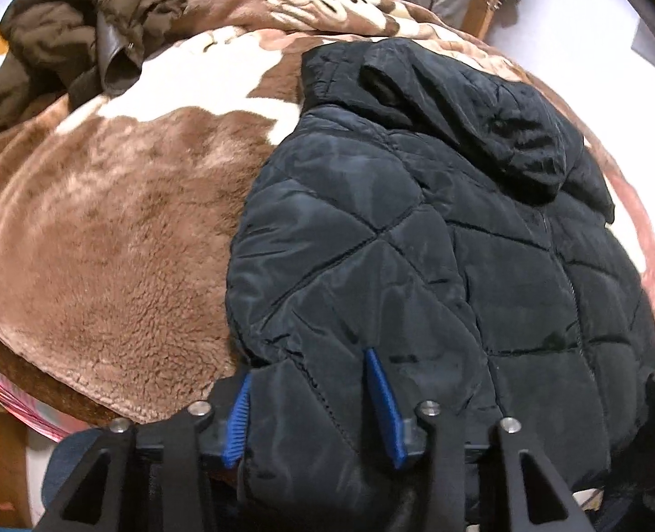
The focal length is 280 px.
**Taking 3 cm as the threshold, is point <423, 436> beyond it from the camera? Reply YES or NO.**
YES

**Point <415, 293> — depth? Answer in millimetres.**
118 mm

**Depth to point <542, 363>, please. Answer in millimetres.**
132 mm

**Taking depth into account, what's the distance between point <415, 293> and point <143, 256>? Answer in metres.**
0.147 m

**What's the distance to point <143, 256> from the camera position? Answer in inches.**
5.4 in

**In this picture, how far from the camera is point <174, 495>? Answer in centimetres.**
3.7 cm

